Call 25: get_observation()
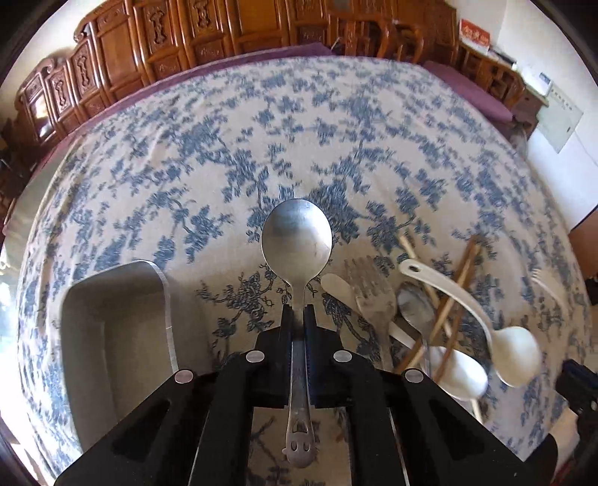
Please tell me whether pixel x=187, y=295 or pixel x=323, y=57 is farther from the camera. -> pixel x=323, y=57
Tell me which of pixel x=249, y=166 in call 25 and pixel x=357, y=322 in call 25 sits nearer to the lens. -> pixel x=357, y=322 in call 25
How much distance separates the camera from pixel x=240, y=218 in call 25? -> 19.6 cm
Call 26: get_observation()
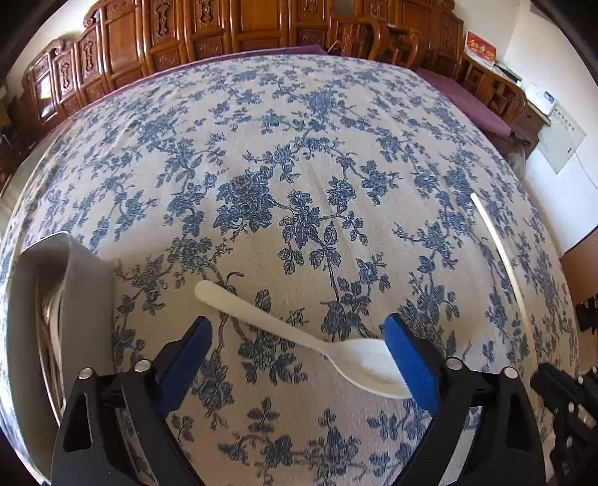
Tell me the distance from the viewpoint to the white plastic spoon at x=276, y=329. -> 13.1 cm
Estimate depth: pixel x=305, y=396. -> 11.8 cm
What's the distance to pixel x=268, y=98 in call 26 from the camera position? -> 26.4 cm
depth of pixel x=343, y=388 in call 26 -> 12.0 cm
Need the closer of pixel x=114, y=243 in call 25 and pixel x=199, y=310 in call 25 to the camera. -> pixel x=199, y=310 in call 25
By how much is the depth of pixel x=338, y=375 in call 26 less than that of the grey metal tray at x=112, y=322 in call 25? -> 2.7 cm
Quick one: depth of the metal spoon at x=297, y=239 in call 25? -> 14.0 cm
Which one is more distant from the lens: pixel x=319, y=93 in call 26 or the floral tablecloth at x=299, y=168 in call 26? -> pixel x=319, y=93 in call 26
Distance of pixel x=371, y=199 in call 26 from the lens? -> 18.5 cm
